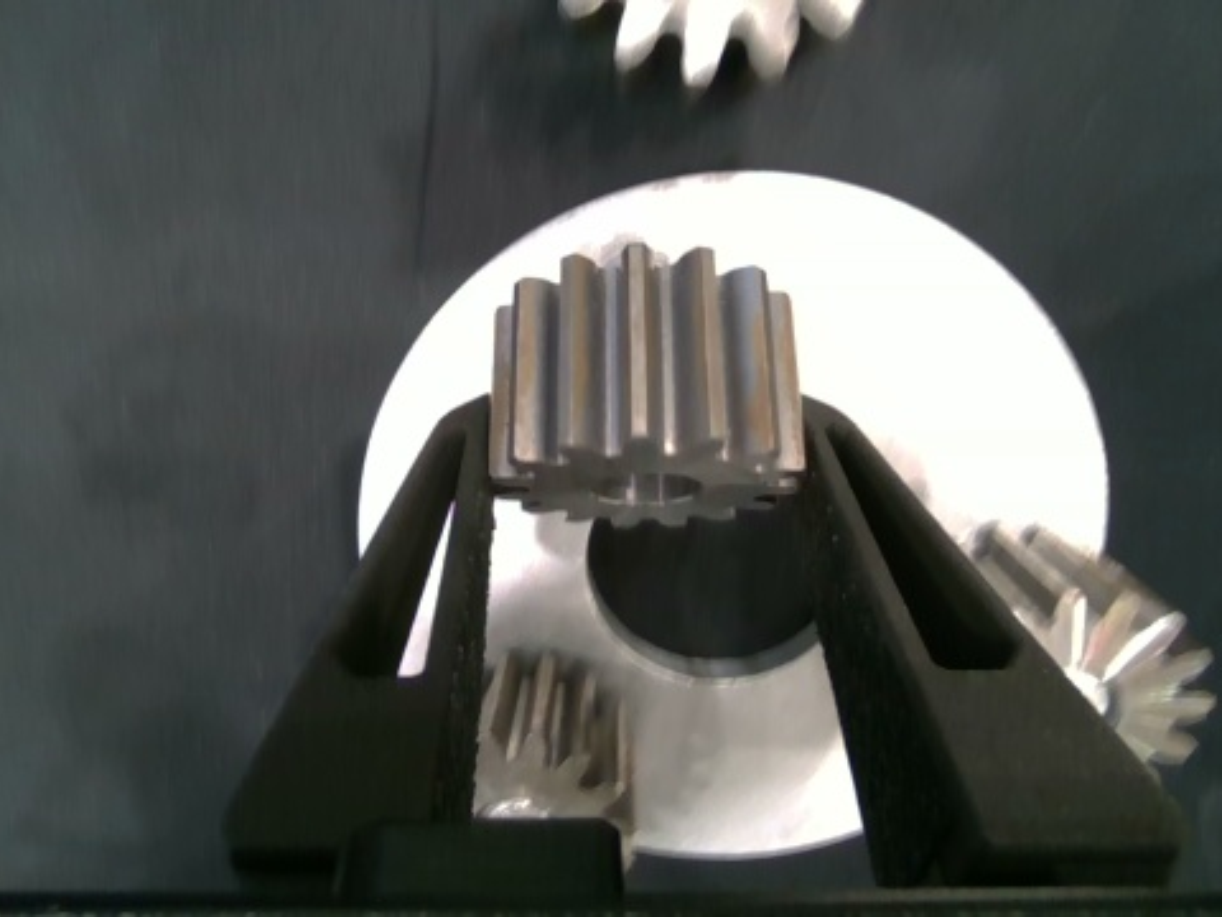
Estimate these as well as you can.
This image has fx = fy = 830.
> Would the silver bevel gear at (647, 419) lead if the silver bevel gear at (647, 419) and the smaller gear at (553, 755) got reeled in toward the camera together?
yes
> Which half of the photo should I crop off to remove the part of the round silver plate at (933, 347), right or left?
right
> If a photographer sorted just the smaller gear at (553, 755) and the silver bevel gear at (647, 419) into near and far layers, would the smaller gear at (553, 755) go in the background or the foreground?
the background
